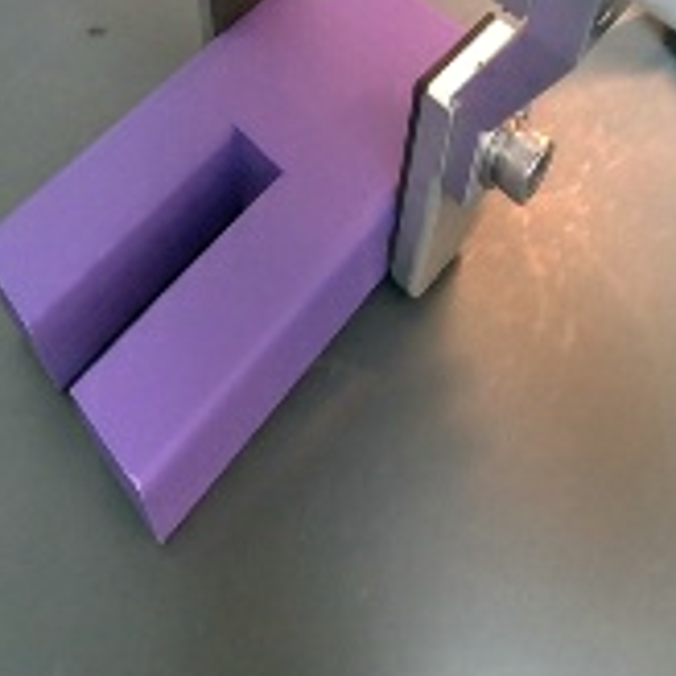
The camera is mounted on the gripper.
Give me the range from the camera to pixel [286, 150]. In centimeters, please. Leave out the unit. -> 13.5
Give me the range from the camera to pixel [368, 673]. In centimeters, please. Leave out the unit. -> 11.0
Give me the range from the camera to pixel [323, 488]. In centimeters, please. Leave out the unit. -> 12.3
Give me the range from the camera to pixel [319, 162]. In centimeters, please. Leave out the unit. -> 13.4
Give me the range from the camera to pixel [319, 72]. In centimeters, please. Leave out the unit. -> 14.5
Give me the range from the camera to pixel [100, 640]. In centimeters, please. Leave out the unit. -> 10.9
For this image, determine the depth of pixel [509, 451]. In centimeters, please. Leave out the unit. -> 12.8
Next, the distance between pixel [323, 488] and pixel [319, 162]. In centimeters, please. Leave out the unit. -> 5.0
